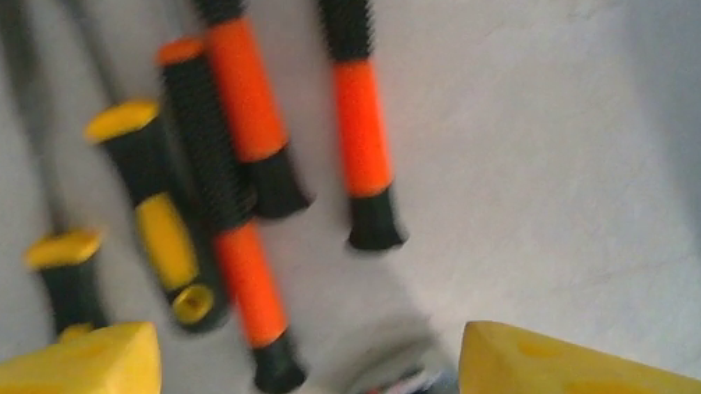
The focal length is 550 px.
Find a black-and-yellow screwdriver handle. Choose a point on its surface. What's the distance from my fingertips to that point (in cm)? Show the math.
Where the fingertips would meet: at (310, 352), depth ≈ 9.3 cm
Black-and-yellow screwdriver handle: at (128, 132), depth ≈ 12.4 cm
Forward = object depth - fingertip depth = 12.4 - 9.3 = 3.1 cm
Right of the fingertips ≈ -4.1 cm
Down from the fingertips ≈ -3.8 cm
Distance = √(forward² + right² + down²) = √(3.1² + (-4.1)² + (-3.8)²) = 6.4 cm
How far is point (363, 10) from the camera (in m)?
0.126
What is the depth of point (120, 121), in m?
0.123
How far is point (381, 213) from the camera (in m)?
0.139
